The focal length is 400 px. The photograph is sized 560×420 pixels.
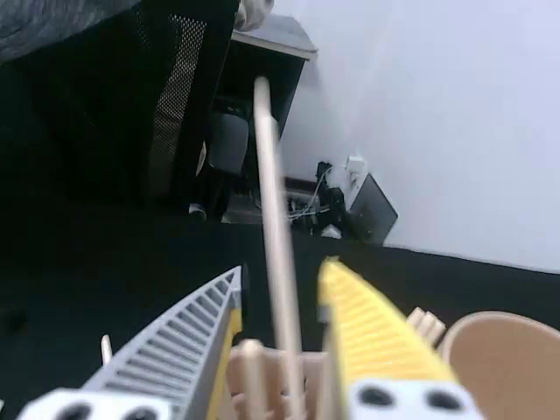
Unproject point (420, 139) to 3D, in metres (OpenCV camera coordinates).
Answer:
(0.395, -0.173, 1.052)

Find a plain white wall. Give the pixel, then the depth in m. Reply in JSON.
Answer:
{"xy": [455, 114], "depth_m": 0.944}

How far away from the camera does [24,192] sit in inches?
15.06

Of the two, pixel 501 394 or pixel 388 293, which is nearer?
pixel 501 394

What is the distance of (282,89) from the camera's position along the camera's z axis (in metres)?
1.333

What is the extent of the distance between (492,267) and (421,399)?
1.573 feet

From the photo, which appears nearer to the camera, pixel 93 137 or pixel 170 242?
pixel 170 242

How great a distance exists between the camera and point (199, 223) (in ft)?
1.354

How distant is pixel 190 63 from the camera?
1.513 feet

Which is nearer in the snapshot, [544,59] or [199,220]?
[199,220]

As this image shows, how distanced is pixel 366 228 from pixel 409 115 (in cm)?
36.0

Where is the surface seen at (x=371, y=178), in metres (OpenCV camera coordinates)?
(0.316, -0.085, 1.246)

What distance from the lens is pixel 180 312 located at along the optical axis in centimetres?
10.2

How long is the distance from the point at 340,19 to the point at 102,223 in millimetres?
1126

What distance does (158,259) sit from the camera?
1.188 feet

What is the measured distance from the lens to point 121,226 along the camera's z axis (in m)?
0.381

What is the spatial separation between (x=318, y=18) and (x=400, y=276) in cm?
106.0

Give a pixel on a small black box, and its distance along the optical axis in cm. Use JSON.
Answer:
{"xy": [373, 211], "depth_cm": 121.7}

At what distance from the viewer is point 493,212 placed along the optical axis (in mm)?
813
